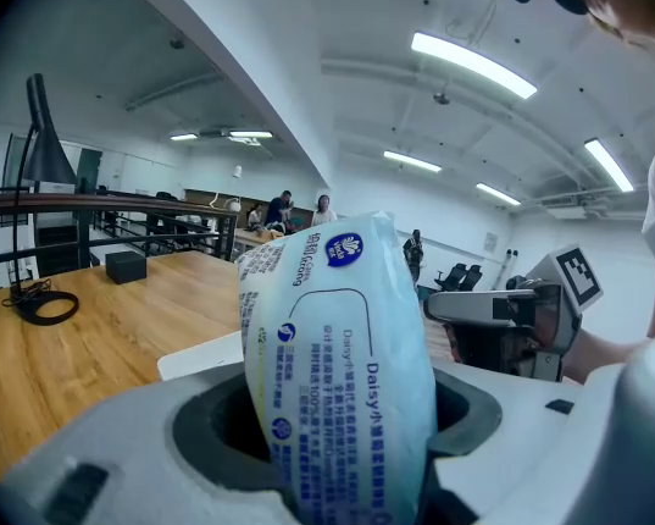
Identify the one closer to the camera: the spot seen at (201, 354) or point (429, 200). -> The spot seen at (201, 354).
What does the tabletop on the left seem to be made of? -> Light brown wood
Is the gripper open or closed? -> The gripper looks partly open, with its jaws around a soft package.
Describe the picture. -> A wide-angle view from a gripper shows a pale blue plastic package with purple print up close, with a wooden table, a black desk lamp and a few people in a large white room behind it.
